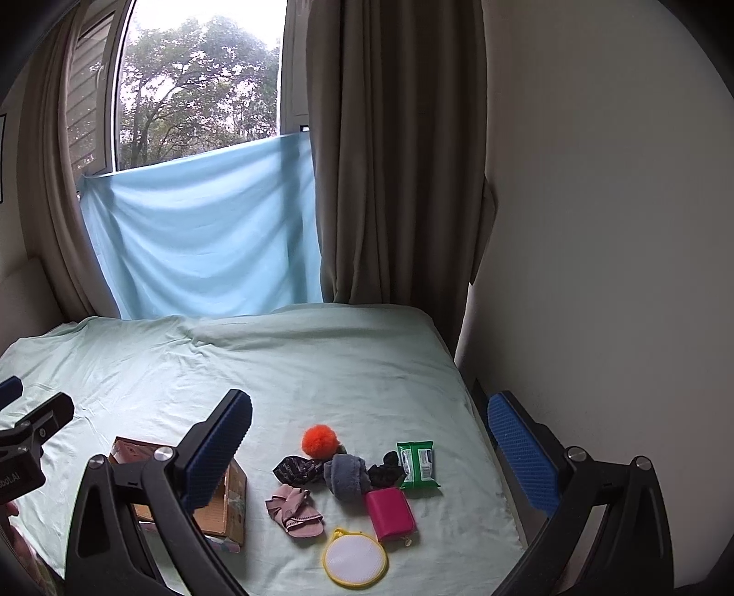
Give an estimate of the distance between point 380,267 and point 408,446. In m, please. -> 0.607
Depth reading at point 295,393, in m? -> 0.683
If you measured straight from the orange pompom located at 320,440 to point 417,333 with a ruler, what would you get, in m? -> 0.454
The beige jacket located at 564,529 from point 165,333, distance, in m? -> no beige jacket in this image
